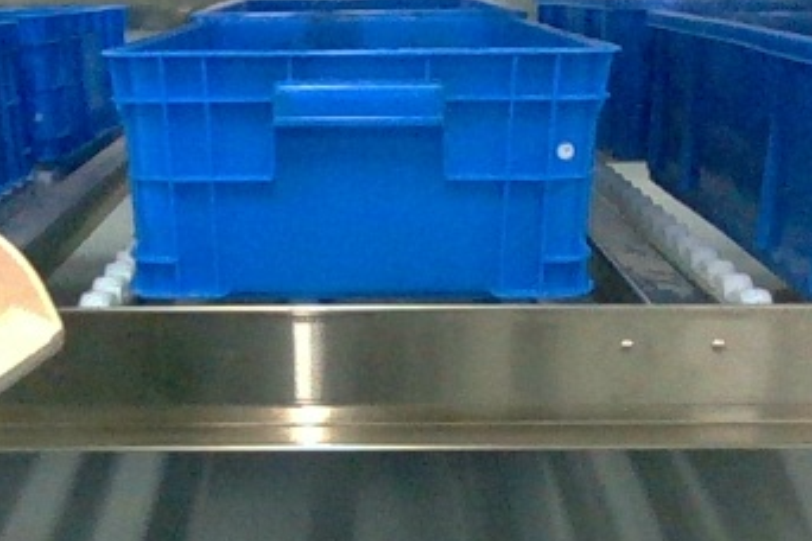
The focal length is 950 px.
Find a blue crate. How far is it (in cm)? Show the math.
Position in the image: (324, 153)
Edges: (129, 154), (592, 154)
Apparent size = 592 - 129 = 463 px
Real size ~ 28.8 cm
Distance from the camera = focal length * real size / apparent size = 950 * 28.8 / 463 = 59.1 cm
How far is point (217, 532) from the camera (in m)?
0.963
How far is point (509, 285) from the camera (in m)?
0.624
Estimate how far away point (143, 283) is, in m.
0.624
